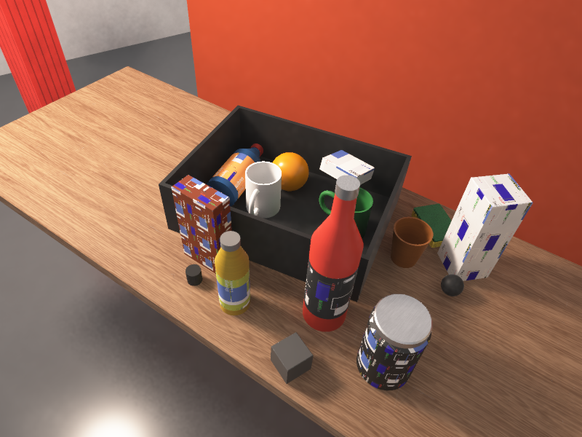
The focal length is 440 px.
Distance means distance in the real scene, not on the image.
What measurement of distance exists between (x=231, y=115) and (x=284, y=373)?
0.56 meters

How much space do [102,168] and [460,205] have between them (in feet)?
2.52

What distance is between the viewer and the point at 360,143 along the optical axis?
0.93m

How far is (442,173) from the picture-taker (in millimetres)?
1274

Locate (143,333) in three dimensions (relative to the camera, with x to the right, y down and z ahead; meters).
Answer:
(-0.487, 0.381, 1.469)

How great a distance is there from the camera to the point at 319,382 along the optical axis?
0.69 meters

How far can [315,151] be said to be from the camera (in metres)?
0.99

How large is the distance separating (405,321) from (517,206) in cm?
27.6

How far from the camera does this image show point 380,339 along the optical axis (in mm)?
603

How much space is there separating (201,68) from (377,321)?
127.3 cm

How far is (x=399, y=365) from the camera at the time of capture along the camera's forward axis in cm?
61.9

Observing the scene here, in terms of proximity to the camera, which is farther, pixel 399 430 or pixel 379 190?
pixel 379 190

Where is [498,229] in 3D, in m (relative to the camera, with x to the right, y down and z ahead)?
(0.346, 0.019, 0.739)

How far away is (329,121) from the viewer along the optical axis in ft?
4.58

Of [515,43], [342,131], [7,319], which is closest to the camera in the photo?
[515,43]

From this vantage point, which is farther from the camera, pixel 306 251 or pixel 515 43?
pixel 515 43

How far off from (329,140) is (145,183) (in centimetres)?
41.7

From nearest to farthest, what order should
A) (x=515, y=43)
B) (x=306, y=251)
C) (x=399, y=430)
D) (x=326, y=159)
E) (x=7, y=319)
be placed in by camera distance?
(x=399, y=430), (x=306, y=251), (x=326, y=159), (x=515, y=43), (x=7, y=319)

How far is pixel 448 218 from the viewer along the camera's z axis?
0.92 metres

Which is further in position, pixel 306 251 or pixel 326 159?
pixel 326 159

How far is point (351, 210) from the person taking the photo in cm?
57.8

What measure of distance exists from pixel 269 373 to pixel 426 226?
1.279 ft

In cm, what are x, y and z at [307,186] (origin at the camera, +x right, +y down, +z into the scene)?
(3.7, -7.3, 99.9)
